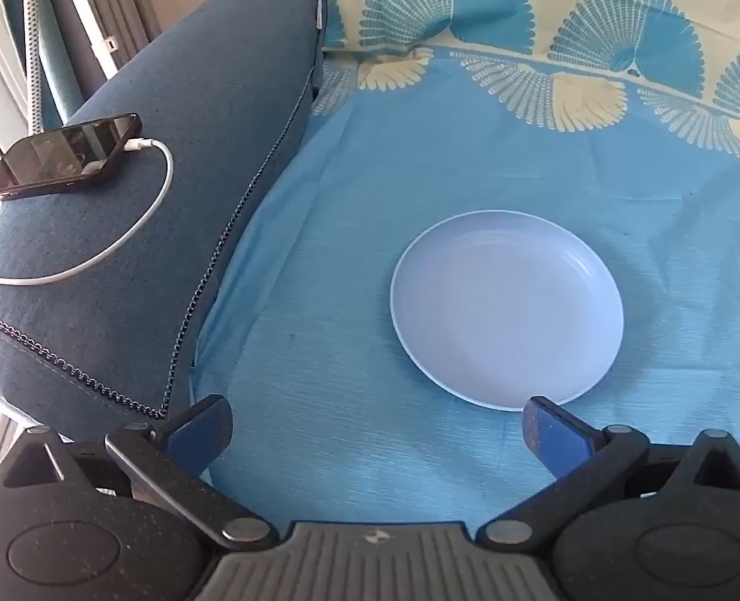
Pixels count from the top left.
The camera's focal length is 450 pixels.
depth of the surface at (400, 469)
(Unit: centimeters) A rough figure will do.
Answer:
29 centimeters.
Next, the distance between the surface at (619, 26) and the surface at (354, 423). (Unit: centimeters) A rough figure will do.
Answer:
63 centimeters.
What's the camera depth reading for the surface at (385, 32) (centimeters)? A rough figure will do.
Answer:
54 centimeters.
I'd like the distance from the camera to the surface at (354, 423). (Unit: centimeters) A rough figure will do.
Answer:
31 centimeters.
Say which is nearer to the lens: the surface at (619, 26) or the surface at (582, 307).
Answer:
The surface at (582, 307).
